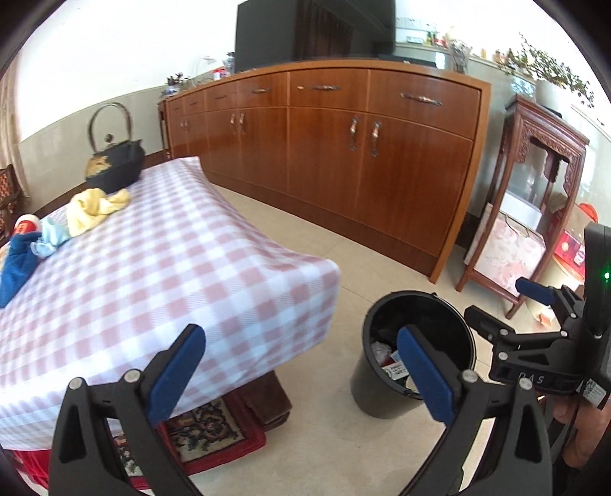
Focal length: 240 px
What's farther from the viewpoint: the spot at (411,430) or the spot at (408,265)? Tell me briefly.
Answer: It would be the spot at (408,265).
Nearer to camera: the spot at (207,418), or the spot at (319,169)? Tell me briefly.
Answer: The spot at (207,418) sits closer.
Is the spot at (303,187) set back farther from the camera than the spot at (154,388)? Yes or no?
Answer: yes
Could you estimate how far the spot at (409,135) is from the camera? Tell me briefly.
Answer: 24.6 inches.
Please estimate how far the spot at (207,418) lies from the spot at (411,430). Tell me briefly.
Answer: 18.4 inches
